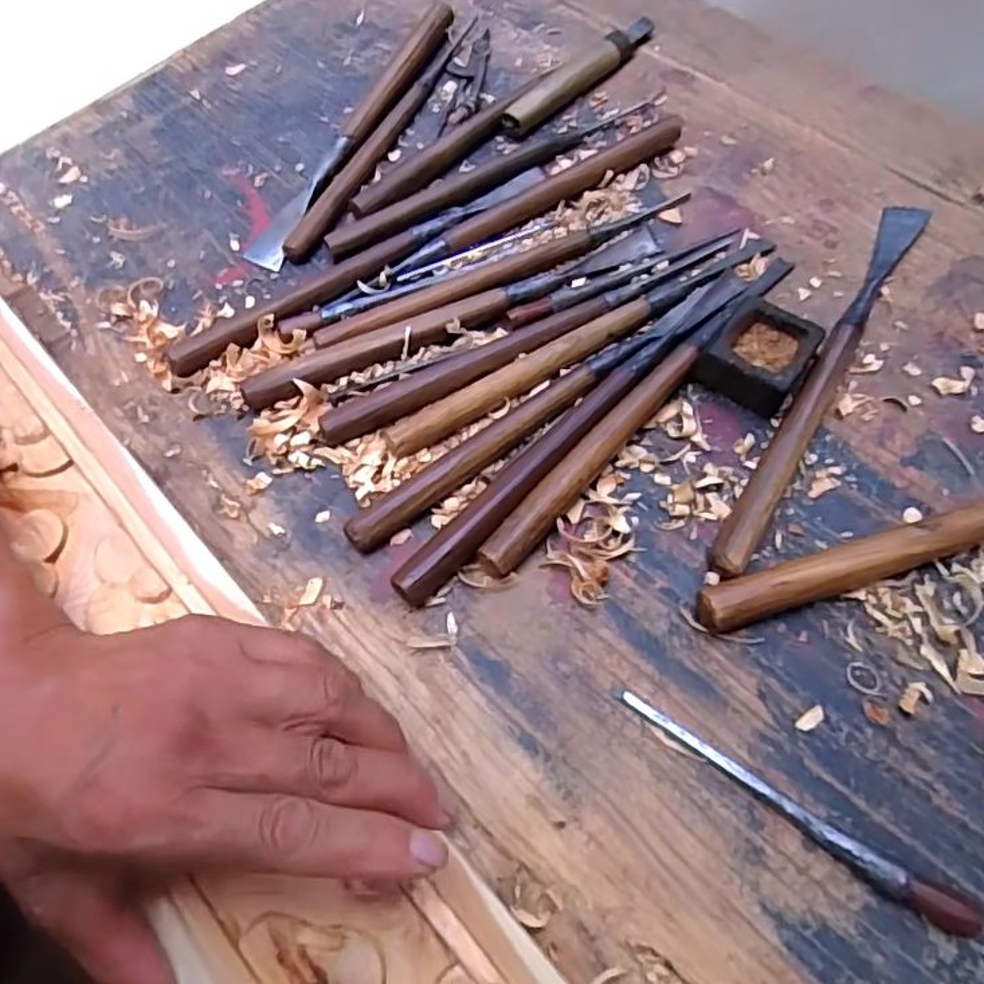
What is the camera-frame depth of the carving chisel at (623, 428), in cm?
38.3
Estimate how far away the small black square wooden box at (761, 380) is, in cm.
38.3
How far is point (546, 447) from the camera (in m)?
0.371
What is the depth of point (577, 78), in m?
0.495
